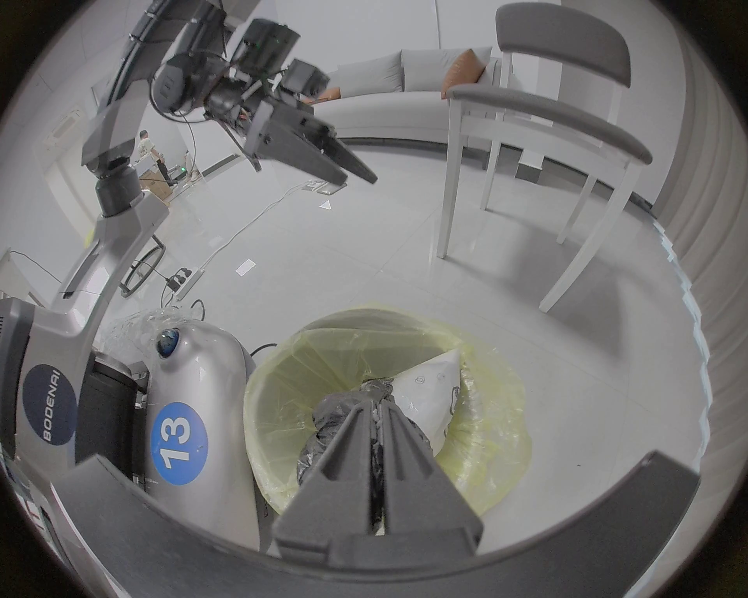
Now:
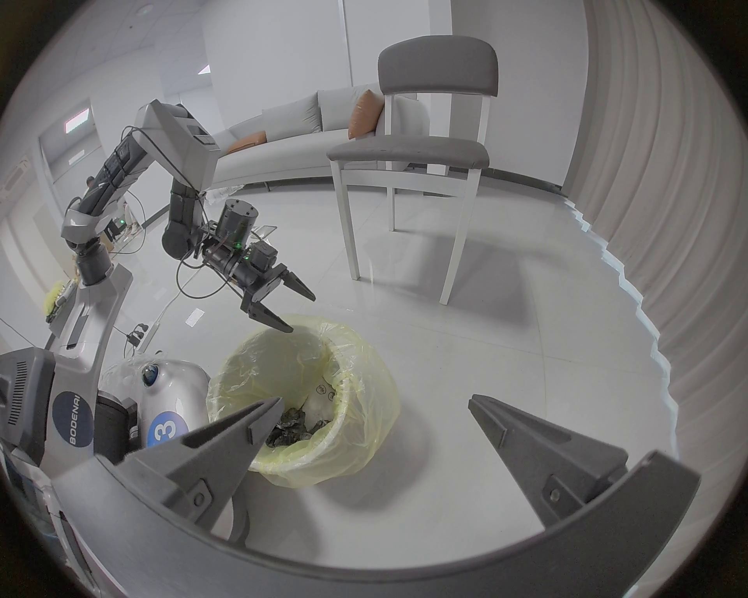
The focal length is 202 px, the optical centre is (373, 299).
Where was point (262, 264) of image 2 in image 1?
moved
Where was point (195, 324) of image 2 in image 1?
[245, 274]
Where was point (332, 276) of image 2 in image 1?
[412, 249]
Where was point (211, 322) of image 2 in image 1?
[261, 278]
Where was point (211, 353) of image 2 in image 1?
[256, 313]
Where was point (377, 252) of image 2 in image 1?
[467, 230]
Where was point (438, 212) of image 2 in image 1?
[532, 200]
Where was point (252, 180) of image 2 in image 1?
hidden
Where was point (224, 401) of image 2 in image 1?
[267, 412]
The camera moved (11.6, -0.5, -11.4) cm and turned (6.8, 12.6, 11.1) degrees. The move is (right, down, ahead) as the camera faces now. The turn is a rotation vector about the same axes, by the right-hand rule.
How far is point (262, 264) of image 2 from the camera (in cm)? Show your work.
Same point in image 1: it moved, so can't triangulate
Depth by eye ≈ 26.3 cm
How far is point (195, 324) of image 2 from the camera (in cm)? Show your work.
Same point in image 1: (245, 274)
Lens distortion: too large to triangulate
Depth by eye ≈ 66.3 cm
